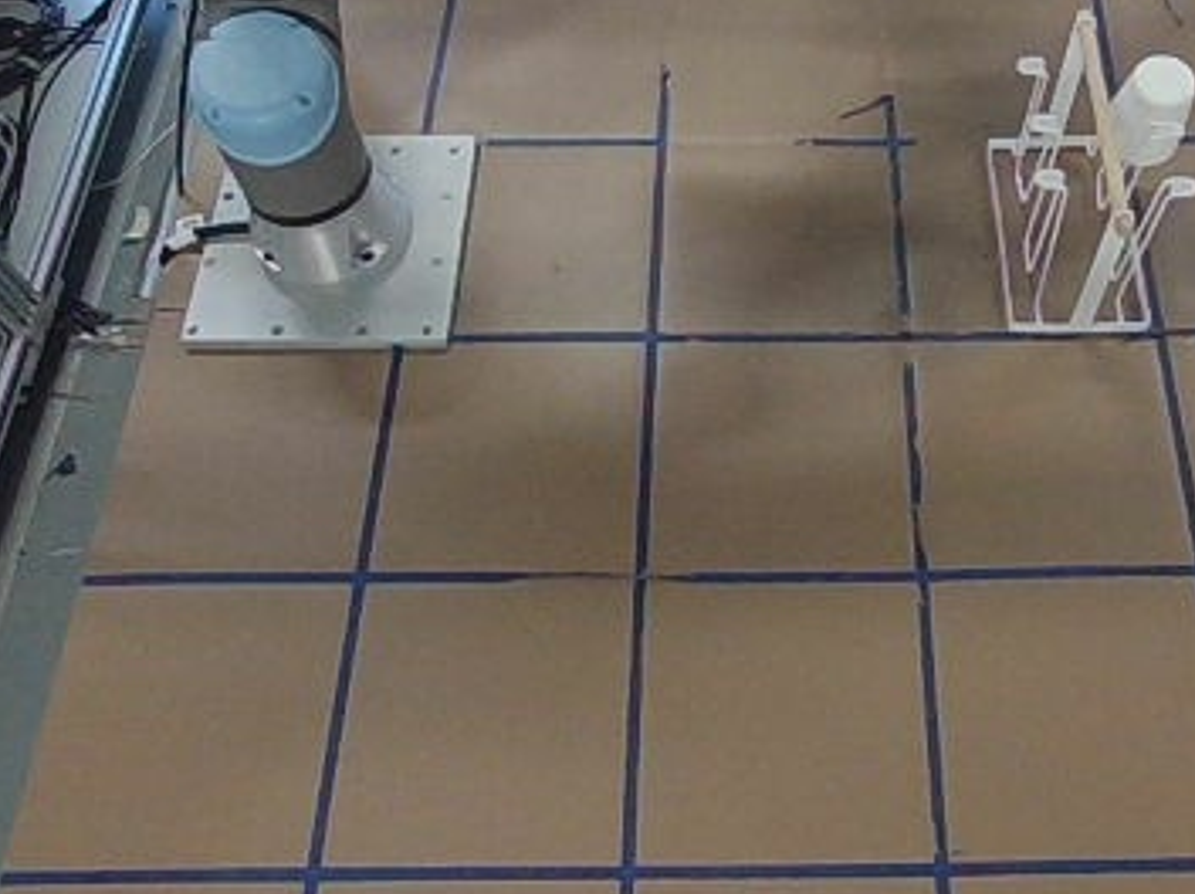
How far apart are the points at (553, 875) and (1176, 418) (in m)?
0.660
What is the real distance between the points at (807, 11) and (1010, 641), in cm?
74.5
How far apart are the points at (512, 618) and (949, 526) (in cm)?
38.0
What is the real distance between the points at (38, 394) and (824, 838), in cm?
169.2
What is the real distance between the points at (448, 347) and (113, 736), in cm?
42.8
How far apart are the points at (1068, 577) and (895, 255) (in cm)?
35.9
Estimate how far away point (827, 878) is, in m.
0.942
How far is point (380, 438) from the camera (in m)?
1.131
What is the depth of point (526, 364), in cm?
116.9
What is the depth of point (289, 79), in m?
1.028
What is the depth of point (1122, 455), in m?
1.117
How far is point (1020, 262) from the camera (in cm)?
120.6
